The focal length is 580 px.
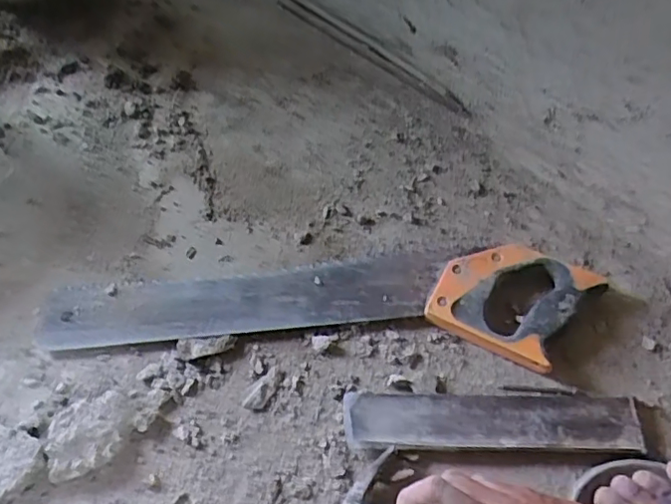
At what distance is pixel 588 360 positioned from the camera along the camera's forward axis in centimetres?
53.5

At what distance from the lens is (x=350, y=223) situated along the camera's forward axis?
60.5 centimetres

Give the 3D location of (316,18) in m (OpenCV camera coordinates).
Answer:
(-0.026, -0.315, 0.777)

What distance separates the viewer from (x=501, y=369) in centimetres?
52.5

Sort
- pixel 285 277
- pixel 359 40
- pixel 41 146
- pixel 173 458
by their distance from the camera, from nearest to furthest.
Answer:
pixel 173 458
pixel 285 277
pixel 41 146
pixel 359 40

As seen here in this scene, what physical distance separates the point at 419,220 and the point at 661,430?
291 millimetres

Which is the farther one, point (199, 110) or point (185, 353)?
point (199, 110)

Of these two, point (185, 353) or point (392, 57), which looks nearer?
point (185, 353)

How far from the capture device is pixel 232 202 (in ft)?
2.037

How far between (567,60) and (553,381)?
308 millimetres

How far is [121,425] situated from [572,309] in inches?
16.26

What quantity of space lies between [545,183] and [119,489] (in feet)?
1.677

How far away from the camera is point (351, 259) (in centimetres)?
57.9

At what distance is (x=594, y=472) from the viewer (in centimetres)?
46.9

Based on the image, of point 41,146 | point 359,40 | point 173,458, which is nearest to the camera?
point 173,458

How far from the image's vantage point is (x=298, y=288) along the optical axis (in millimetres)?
560

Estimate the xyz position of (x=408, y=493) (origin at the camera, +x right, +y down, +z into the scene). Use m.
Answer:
(0.054, 0.178, 0.424)

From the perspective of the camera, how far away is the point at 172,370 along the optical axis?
0.526 m

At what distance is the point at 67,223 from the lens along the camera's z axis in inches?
24.06

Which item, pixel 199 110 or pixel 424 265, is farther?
pixel 199 110

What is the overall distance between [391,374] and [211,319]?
177mm

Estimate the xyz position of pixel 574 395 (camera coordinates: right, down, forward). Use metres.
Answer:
(0.212, 0.128, 0.511)

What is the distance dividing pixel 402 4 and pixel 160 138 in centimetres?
32.0
